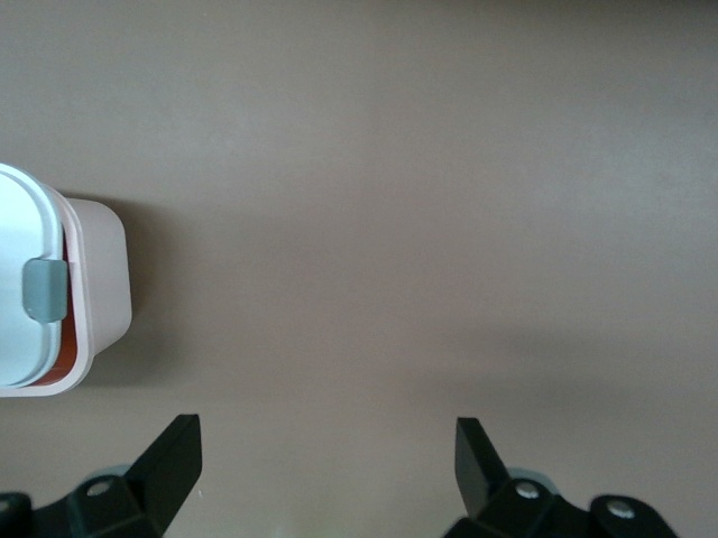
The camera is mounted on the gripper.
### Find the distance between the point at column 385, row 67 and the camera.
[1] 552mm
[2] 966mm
1

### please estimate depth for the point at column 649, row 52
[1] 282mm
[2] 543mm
2

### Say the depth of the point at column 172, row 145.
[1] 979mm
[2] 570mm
2

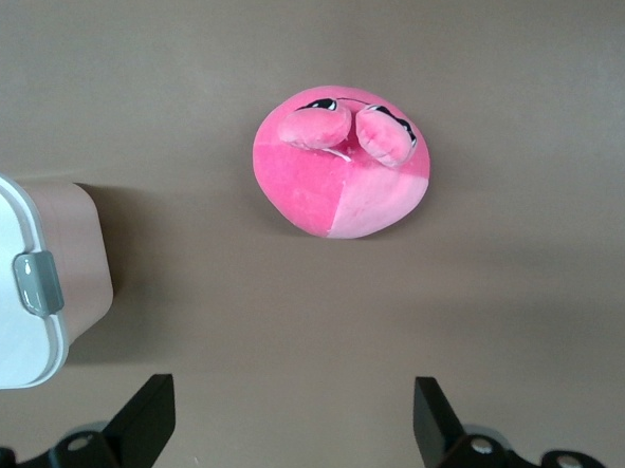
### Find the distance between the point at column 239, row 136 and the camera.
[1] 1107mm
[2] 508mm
2

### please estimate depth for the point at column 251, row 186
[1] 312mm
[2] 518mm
2

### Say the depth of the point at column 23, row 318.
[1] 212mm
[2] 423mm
2

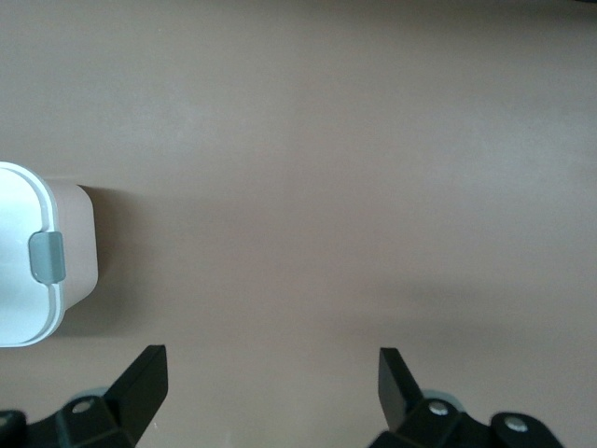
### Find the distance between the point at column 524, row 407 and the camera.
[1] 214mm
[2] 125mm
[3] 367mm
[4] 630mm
4

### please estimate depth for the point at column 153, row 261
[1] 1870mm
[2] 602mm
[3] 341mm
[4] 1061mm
2

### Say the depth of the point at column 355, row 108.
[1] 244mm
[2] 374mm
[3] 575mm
3

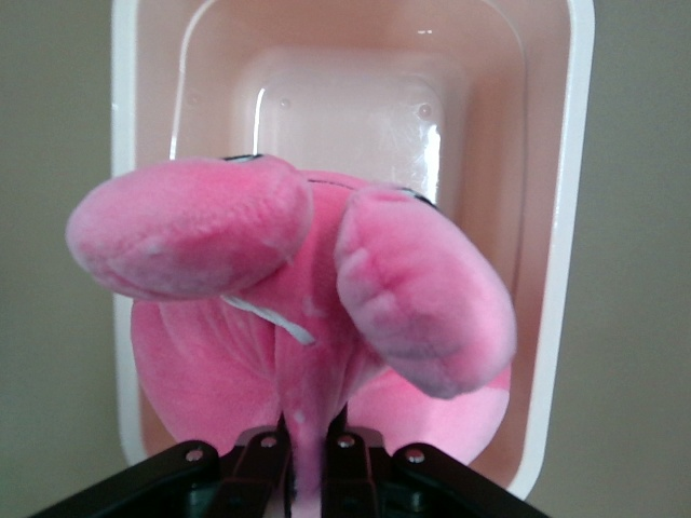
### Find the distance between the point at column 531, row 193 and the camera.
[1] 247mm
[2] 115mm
1

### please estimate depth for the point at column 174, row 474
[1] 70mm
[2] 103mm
2

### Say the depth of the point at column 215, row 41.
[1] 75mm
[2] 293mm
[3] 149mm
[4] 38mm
2

